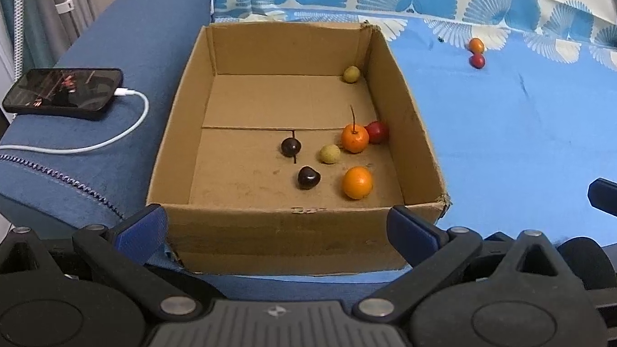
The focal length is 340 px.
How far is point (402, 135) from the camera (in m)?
0.406
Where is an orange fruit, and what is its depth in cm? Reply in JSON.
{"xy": [357, 182], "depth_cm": 37.9}
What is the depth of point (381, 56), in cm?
48.8
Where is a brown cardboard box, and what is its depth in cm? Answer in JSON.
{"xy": [256, 84], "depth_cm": 55.9}
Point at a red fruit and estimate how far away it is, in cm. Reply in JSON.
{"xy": [377, 131], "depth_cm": 45.2}
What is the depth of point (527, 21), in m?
0.736
